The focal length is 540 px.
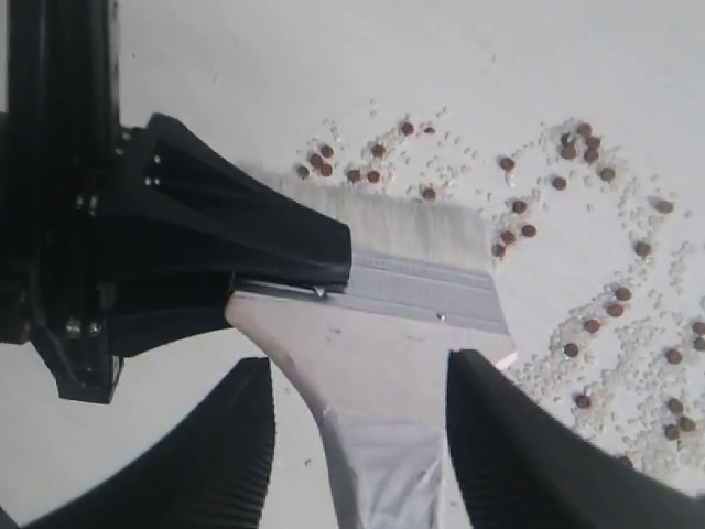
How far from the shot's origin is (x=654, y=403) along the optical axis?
29.8cm

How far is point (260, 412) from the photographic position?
0.324 feet

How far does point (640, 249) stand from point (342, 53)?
209 millimetres

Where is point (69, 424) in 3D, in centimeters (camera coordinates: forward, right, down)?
(35.6, -18.2, 11.8)

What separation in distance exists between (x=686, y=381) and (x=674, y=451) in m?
0.038

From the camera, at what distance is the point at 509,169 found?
0.317 m

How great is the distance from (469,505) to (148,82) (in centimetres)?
34.3

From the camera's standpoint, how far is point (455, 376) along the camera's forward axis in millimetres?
105

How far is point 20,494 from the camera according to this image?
1.176 feet

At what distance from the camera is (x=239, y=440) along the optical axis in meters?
0.087

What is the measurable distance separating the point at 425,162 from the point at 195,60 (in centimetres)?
16.5

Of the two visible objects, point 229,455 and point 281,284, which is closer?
point 229,455

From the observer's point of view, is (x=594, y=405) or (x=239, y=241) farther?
(x=594, y=405)

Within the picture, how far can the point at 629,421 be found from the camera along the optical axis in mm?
300

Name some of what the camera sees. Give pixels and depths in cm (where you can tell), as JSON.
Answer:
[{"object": "handle", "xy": [358, 369]}, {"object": "silver band", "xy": [430, 289]}, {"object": "beans", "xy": [594, 324], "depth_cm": 30.3}, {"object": "pale bristles", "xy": [408, 226]}]

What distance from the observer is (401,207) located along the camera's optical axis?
1.068 ft

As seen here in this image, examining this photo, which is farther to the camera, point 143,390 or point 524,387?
point 143,390

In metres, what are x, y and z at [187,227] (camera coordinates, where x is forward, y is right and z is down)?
(0.157, -0.047, -0.005)
